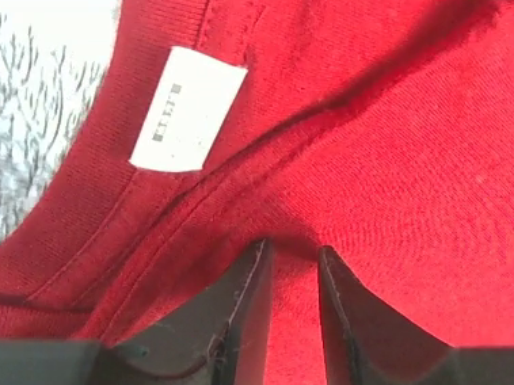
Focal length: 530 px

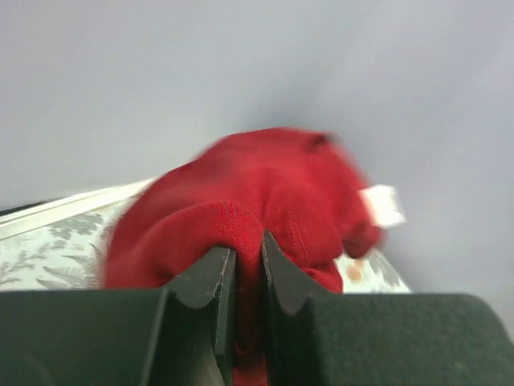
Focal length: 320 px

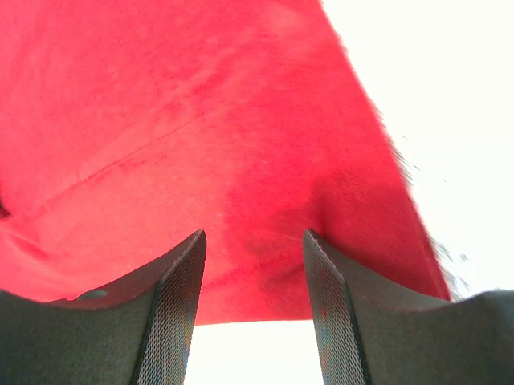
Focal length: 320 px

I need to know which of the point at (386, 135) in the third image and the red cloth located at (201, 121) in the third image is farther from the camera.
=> the red cloth located at (201, 121) in the third image
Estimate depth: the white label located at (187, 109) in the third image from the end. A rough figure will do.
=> approximately 5 inches
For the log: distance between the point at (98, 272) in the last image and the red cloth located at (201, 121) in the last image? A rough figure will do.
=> approximately 7 inches
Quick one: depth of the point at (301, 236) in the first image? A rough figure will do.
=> approximately 6 inches
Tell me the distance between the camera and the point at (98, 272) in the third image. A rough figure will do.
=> approximately 11 inches
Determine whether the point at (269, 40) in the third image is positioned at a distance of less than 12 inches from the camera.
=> yes
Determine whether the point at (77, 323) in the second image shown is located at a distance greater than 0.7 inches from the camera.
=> yes
